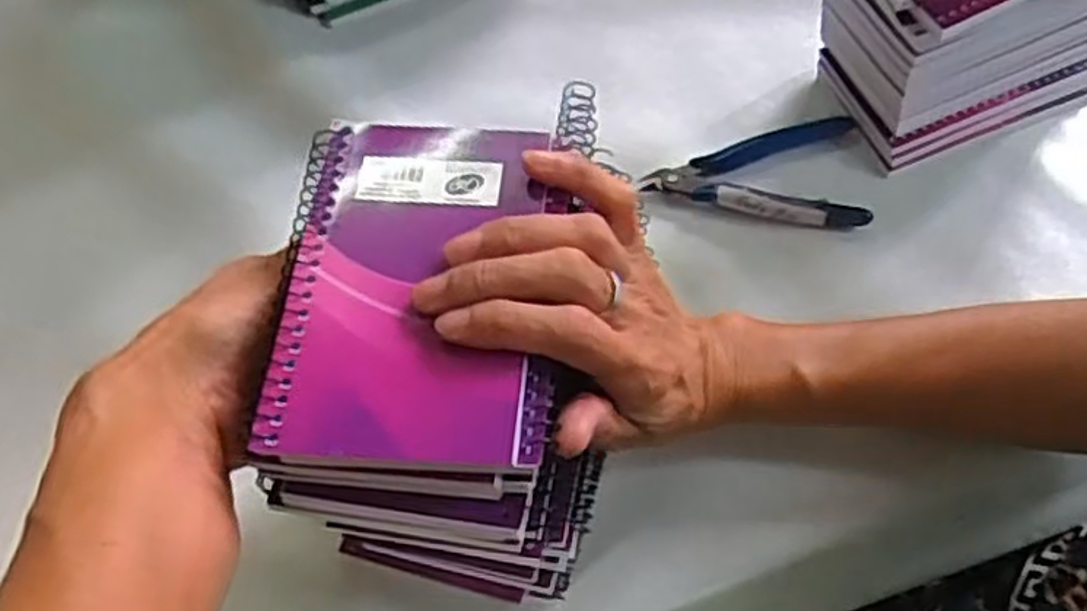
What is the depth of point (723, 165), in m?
0.49
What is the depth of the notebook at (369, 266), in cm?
31.5
